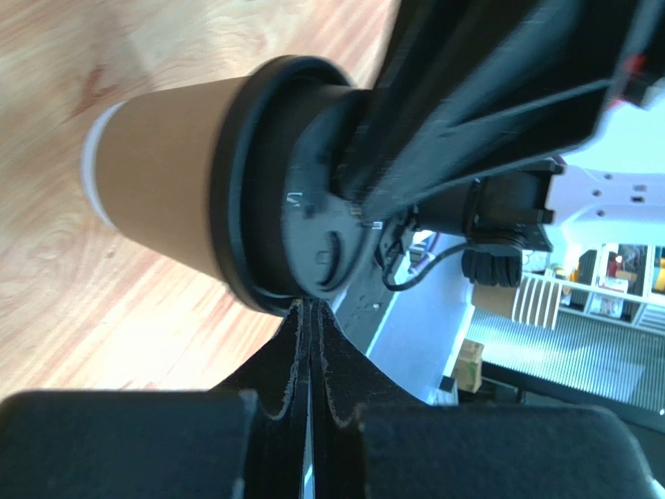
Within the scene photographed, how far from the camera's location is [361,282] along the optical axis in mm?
433

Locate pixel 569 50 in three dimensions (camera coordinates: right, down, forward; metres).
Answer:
(0.065, -0.055, 0.127)

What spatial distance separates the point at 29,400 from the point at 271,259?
0.099 metres

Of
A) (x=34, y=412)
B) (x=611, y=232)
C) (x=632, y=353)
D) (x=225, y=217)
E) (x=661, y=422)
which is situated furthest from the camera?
(x=632, y=353)

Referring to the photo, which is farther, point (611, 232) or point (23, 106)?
point (611, 232)

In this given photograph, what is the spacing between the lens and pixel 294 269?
0.132 meters

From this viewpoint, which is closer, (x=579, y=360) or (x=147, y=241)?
(x=147, y=241)

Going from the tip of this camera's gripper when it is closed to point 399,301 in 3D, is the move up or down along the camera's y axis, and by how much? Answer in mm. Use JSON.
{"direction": "down", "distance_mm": 42}

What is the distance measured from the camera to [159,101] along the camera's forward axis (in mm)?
154

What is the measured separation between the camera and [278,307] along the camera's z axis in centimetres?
14.1

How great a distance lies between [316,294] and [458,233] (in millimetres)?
359

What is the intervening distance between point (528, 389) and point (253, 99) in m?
4.399

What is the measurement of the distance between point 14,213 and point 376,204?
0.423 ft

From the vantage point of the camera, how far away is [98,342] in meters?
0.196

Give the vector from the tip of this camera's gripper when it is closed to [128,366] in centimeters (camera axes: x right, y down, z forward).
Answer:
(-9.2, 3.7, 6.5)

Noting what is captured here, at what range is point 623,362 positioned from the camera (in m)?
3.958

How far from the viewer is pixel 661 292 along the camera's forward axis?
3961 millimetres

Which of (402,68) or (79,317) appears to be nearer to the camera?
(402,68)

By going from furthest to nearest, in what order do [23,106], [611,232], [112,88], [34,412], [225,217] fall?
1. [611,232]
2. [112,88]
3. [23,106]
4. [225,217]
5. [34,412]

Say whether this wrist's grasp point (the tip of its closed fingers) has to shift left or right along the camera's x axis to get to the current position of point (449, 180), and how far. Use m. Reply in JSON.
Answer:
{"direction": "right", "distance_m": 0.045}

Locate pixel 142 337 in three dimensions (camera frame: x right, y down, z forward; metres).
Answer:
(-0.095, 0.044, 0.219)

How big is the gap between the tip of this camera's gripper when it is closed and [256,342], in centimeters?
17.1

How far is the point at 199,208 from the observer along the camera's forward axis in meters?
0.126

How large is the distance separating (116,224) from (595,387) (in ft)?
15.048

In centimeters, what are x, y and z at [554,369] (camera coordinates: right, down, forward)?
(197.8, 107.6, 408.0)

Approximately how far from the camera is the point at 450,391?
0.849 meters
